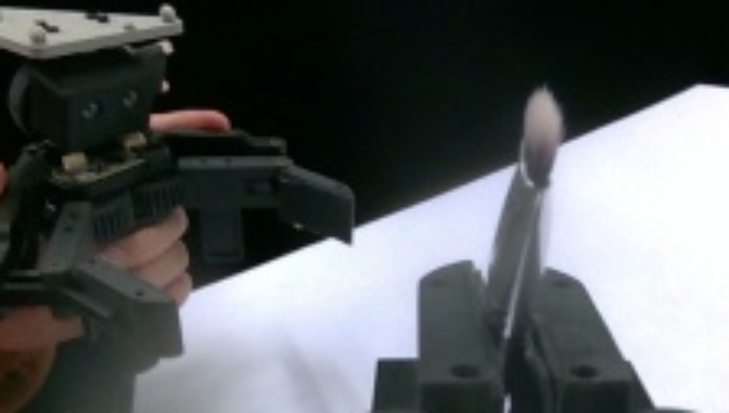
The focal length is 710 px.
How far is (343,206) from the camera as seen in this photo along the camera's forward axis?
0.978 feet

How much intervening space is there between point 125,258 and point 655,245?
0.898 feet

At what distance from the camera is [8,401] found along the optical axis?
35.8 cm

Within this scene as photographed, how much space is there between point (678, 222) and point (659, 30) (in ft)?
2.367

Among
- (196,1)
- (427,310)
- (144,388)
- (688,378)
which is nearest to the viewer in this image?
(427,310)

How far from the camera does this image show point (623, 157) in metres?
0.506

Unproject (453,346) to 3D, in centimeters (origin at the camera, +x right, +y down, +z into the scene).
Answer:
(1.1, 1.7, 8.2)

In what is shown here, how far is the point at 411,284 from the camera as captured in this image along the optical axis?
0.435 m

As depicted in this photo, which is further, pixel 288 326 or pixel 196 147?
pixel 288 326

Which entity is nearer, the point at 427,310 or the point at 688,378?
the point at 427,310

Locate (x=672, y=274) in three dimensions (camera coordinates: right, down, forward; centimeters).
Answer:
(15.9, 3.5, 35.1)

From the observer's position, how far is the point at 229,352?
0.434 m

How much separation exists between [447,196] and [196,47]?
0.536 m

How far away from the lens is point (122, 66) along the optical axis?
0.966ft

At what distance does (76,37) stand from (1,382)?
17.8 cm

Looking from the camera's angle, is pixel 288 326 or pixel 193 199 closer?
pixel 193 199

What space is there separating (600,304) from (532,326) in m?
0.282

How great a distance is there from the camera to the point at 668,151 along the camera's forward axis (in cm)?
49.1

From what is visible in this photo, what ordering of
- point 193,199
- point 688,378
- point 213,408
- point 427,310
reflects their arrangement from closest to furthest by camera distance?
point 427,310
point 688,378
point 193,199
point 213,408

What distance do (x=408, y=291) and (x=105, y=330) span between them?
0.223 meters

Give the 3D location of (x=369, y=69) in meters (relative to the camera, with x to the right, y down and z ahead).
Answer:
(0.010, -0.182, 0.983)

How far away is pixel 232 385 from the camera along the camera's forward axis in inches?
15.68

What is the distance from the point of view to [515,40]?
99.7cm
